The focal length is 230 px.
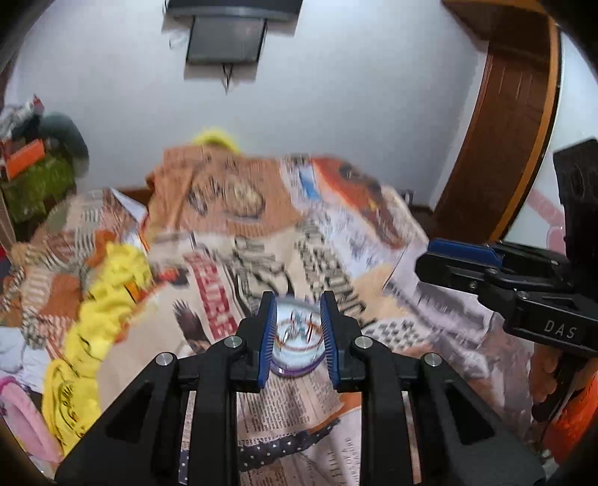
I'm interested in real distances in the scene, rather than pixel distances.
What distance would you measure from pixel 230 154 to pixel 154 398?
722 mm

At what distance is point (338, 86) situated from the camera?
1201 millimetres

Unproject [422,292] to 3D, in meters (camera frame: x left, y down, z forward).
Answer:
(-0.223, 0.093, 0.368)

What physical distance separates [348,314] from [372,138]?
154.2 cm

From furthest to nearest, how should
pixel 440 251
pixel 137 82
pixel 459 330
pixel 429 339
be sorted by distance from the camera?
pixel 137 82 > pixel 459 330 > pixel 429 339 > pixel 440 251

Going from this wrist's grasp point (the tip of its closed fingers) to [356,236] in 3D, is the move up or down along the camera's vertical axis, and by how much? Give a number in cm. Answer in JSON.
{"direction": "up", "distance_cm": 4.4}

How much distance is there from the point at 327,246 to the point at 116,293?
40.4cm

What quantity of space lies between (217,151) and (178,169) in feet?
0.621

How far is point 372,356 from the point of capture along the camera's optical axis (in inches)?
2.78

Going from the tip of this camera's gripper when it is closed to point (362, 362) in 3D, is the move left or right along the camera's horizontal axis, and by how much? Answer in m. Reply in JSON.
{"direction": "right", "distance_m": 0.023}

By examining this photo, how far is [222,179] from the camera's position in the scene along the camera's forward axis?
0.556 m

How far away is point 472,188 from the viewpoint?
1596 millimetres

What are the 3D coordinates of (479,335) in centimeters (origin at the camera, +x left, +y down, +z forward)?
(-31.4, 16.5, 28.4)

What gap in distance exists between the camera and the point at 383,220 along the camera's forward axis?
665 millimetres

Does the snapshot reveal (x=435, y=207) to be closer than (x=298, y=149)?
No

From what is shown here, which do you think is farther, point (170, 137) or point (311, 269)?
point (170, 137)

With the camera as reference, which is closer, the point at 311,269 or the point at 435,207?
the point at 311,269

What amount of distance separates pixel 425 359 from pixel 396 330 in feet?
0.774

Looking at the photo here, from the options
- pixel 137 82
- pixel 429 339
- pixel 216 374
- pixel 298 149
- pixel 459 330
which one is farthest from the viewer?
pixel 298 149

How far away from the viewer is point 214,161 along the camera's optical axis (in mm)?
577

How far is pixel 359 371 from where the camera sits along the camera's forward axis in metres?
0.068

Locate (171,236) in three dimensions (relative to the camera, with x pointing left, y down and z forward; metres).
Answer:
(0.271, -0.009, 0.432)

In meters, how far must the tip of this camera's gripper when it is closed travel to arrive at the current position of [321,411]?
0.171

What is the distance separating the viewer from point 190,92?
3.234ft

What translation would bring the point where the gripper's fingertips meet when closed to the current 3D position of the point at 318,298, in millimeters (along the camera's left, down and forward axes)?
(-29, 52, 205)

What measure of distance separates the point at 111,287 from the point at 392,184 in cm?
201.3

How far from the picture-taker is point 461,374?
20.6 cm
